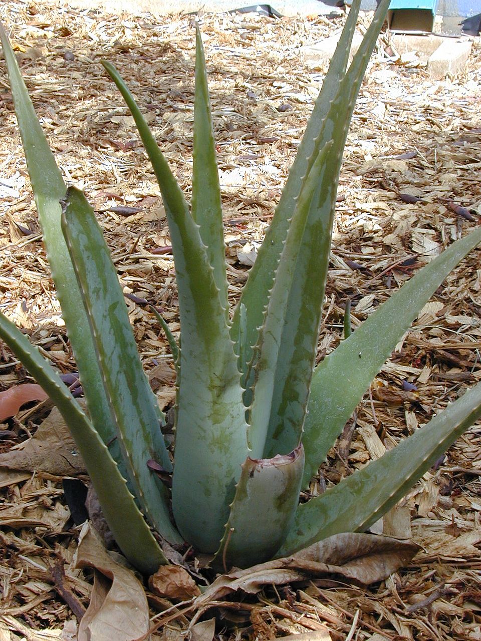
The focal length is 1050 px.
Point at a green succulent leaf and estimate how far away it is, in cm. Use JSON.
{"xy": [199, 370], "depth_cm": 83.4}
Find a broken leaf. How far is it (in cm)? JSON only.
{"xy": [320, 563], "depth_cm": 89.2}
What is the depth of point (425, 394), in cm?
111.4
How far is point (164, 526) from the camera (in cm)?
90.2
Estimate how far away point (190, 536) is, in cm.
89.9
